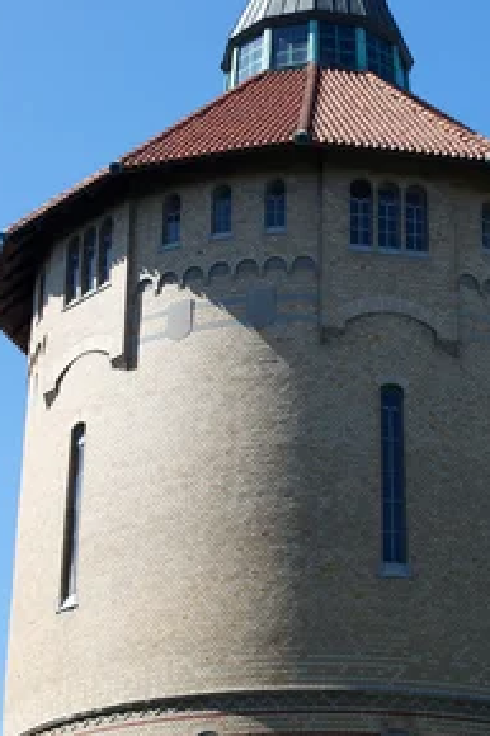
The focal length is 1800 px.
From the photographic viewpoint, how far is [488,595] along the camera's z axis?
92.1 ft

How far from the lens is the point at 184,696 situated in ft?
88.8

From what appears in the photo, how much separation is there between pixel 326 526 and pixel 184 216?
6.13 metres

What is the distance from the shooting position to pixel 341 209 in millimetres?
29845

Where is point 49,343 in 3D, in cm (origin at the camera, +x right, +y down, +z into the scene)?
(-351, -43, 3255)

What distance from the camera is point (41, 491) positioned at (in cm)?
3168

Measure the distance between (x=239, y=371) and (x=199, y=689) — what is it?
5190 millimetres

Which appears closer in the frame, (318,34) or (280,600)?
(280,600)

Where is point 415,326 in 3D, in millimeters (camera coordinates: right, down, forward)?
(2789, -688, 29380)

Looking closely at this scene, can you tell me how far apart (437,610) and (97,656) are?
5442 mm

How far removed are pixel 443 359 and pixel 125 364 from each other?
5.31 meters

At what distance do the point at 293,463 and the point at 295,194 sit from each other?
475 centimetres

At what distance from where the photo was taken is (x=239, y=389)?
28845 mm

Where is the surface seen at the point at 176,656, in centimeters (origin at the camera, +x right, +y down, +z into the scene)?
(-104, 440, 2746)

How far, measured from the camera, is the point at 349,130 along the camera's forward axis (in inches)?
1195

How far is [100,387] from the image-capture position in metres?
30.7

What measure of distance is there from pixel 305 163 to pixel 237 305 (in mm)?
2719

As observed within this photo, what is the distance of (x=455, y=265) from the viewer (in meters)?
29.9

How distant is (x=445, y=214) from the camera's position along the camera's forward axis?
30.3 meters

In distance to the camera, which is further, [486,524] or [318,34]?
[318,34]

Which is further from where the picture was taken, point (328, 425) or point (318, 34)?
point (318, 34)
